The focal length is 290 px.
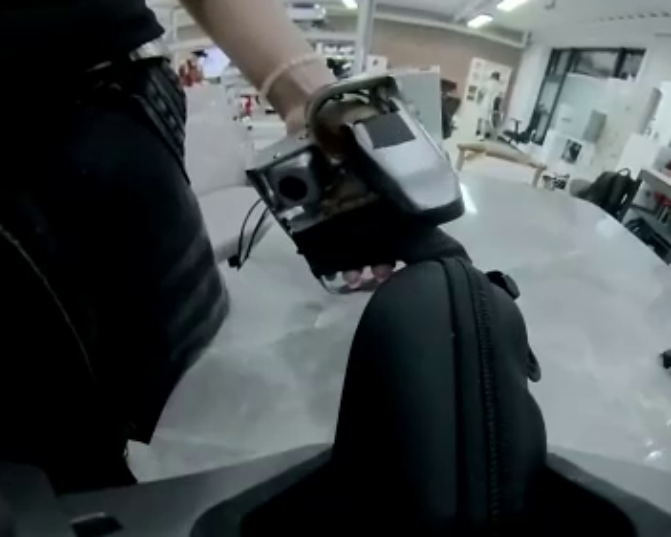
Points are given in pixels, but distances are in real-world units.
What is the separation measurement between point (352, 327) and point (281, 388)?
72 millimetres

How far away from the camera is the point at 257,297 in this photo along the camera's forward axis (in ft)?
0.877

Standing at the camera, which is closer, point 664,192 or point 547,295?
point 547,295

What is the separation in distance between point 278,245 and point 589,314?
35.0cm

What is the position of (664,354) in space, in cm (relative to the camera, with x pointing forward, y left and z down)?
(14.7, -30.2, 7.6)

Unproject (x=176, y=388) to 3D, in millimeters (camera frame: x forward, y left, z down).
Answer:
(193, 114, 78)

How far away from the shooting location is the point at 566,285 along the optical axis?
0.850ft

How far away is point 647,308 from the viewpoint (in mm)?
216

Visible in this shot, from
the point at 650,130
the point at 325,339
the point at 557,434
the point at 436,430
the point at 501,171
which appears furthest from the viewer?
the point at 650,130

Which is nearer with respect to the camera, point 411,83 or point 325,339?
point 411,83

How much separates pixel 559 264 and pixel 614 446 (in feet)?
0.813

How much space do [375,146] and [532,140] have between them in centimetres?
531.0

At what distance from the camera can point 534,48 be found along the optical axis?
351.2cm

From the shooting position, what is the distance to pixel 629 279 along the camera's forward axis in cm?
26.4

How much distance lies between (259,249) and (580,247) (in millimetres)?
446

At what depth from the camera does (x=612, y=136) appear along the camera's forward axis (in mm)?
2049

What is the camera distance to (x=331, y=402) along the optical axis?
17.8cm

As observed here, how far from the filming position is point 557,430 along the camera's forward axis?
13.3 centimetres

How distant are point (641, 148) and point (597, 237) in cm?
284.5

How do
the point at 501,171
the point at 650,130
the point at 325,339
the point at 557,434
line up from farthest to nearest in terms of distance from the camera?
the point at 650,130 > the point at 501,171 > the point at 325,339 > the point at 557,434

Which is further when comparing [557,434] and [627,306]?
[627,306]

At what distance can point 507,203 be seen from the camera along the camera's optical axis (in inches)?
17.75

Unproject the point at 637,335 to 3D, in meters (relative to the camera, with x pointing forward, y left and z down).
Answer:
(0.186, -0.308, 0.064)
